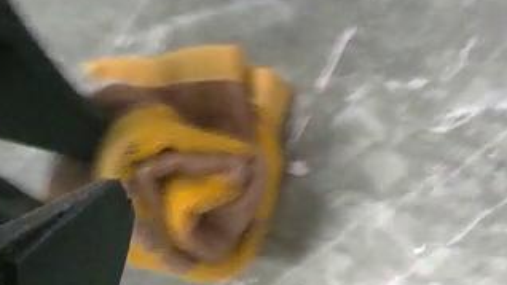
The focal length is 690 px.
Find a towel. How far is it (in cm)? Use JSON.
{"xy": [192, 148], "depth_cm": 25.0}
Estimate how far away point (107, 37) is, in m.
0.39
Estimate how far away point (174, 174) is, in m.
0.25
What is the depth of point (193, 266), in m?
0.26
